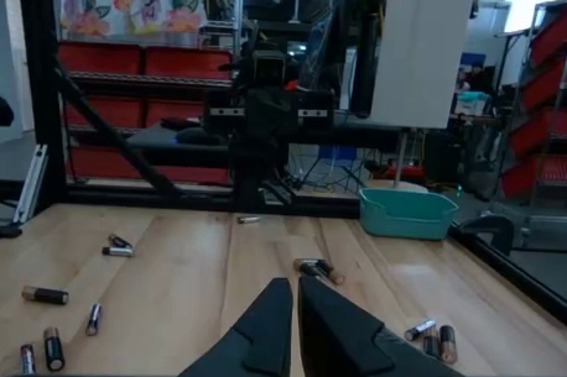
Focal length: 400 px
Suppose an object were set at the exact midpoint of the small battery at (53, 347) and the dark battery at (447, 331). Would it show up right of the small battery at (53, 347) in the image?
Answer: yes
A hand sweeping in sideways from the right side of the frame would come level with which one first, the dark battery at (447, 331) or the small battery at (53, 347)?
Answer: the dark battery
